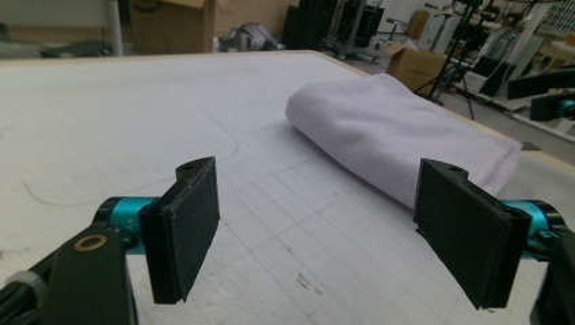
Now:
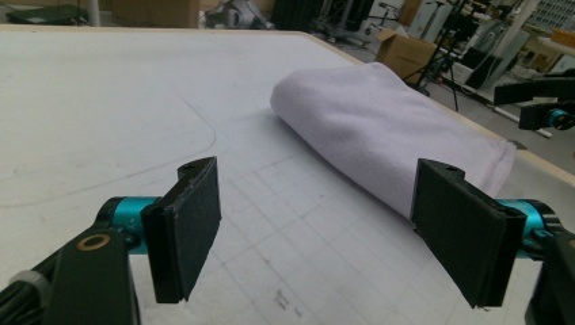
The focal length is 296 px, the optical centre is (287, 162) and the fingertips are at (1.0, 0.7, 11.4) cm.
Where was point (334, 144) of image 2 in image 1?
[345, 147]
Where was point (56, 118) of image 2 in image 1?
[101, 133]
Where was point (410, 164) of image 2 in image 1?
[415, 162]
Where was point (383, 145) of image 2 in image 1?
[390, 146]
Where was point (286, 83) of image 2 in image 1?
[299, 95]
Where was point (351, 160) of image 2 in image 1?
[361, 160]
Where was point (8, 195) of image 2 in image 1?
[72, 196]
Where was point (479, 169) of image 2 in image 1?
[483, 165]
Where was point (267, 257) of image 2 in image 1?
[289, 246]
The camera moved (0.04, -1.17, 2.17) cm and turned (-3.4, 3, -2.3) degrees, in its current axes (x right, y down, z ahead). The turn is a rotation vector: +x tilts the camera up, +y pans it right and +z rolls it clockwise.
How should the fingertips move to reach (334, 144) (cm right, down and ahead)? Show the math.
Match in image 1: (345, 147)
Lens distortion: small
Corrected for the turn = (345, 147) rotated by (3.4, -3, 2.3) degrees = (330, 132)
Shift in y = 132 - 144 = -12 px
Pixels from centre = 132 - 162 = -30 px
Depth = (focal length * move down - pixels from centre * move ahead) / shift = (296 * (-1.17) - (-30) * 2.17) / (-12) = (-346.32 - (-65.1)) / (-12) = -281.22 / (-12) = 23.4 cm
Right of the camera = (x - centre x) * depth / focal length = (334 - 287) * 23.4 / 296 = 3.7 cm
Down from the camera = (y - centre y) * depth / focal length = (144 - 162) * 23.4 / 296 = -1.4 cm
From the fingertips = (right, down, depth) - fingertips = (3.7, -1.4, 23.4) - (1.0, 0.7, 11.4) = (2.7, -2.1, 12.0) cm
Between the fingers? no
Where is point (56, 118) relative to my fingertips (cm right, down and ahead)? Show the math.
Match in image 1: (101, 133)
Lens distortion: small
Corrected for the turn = (101, 133) rotated by (3.4, -3, 2.3) degrees = (79, 106)
Shift in x = 79 - 56 = 23 px
Pixels from centre = 79 - 287 = -208 px
Depth = (focal length * move right - pixels from centre * move ahead) / shift = (296 * 0.04 - (-208) * 2.17) / 23 = (11.84 - (-451.36)) / 23 = 463.2 / 23 = 20.1 cm
Right of the camera: about -15.9 cm
Down from the camera: about -3.0 cm
From the fingertips = (right, down, depth) - fingertips = (-15.9, -3.0, 20.1) - (1.0, 0.7, 11.4) = (-16.9, -3.7, 8.7) cm
Between the fingers? no
